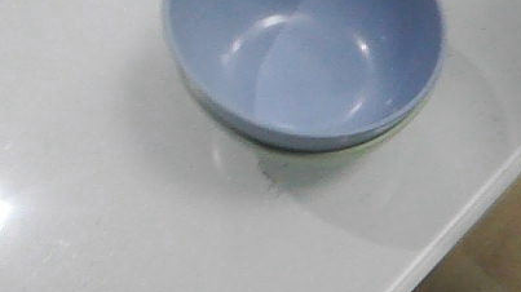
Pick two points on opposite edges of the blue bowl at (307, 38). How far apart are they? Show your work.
Real span ≈ 12.8 cm
Opposite edges: (170, 43), (442, 43)
Span in the image = 442 - 170 = 272 px
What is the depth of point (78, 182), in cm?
34.7
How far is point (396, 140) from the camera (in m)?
0.36
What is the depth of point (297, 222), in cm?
34.4
